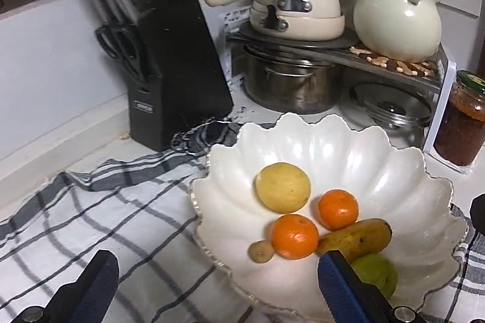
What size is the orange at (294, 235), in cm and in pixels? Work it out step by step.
Real size ≈ 4.3 cm
Endpoints: (294, 214), (294, 259)
Size in the image = 259 - 214 = 45 px
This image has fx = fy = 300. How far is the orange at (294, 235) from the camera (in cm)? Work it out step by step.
Distance = focal length × real size / size in the image = 300 × 4.3 / 45 = 28.7 cm
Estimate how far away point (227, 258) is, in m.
0.26
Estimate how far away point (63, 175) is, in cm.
39.5
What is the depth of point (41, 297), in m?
0.26
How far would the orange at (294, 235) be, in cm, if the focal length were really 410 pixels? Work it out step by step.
Distance = focal length × real size / size in the image = 410 × 4.3 / 45 = 39.2 cm
